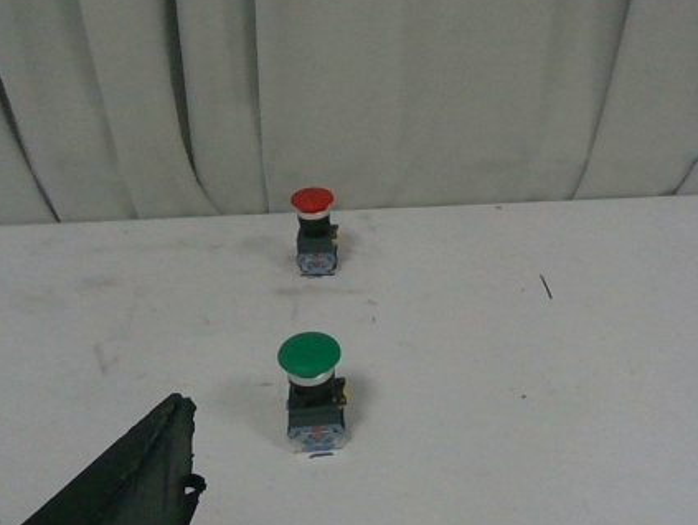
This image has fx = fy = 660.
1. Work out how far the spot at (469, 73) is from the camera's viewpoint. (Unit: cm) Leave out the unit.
61
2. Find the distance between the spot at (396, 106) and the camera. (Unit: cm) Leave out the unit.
63
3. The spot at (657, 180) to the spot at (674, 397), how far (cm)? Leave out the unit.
32
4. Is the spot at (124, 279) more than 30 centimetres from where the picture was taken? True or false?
true
